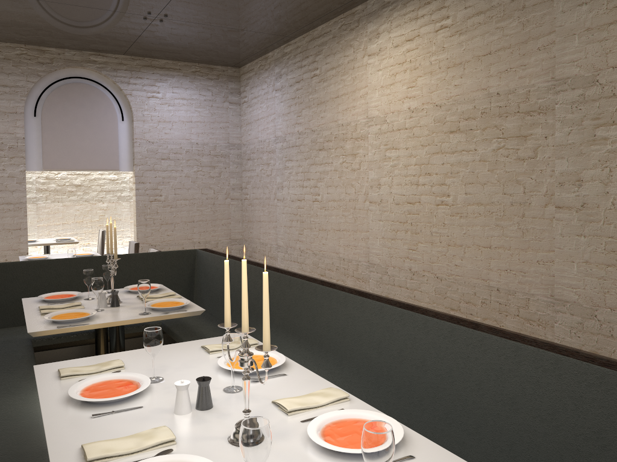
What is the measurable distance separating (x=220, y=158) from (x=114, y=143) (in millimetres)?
1859

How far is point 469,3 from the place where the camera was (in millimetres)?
5066

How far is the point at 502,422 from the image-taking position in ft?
6.79

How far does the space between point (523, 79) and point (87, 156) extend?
686 centimetres

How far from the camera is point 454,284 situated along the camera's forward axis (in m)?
5.34

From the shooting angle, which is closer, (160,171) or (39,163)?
(39,163)

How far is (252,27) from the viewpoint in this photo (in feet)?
24.4

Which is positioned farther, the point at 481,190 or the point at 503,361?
the point at 481,190

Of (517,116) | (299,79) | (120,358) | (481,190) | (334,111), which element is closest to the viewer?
(120,358)

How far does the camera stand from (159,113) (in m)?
9.20

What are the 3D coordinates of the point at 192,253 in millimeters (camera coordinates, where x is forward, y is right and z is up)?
(5368, -1166, -452)

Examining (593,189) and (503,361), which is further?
(593,189)

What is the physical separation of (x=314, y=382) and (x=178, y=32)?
6.52 meters

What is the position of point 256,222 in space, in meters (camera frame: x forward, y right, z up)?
(9.47, -0.91, -0.25)

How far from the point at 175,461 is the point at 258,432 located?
405mm

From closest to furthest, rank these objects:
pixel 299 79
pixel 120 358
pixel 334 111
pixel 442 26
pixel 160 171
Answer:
pixel 120 358, pixel 442 26, pixel 334 111, pixel 299 79, pixel 160 171

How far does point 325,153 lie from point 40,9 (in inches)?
158

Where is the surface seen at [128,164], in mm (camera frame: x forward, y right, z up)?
(9098, -3075, 753)

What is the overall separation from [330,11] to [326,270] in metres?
3.44

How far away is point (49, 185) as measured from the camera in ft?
31.9

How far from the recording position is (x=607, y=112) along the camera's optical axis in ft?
12.9

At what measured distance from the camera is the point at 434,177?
5.55 meters

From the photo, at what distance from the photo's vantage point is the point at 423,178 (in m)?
5.68
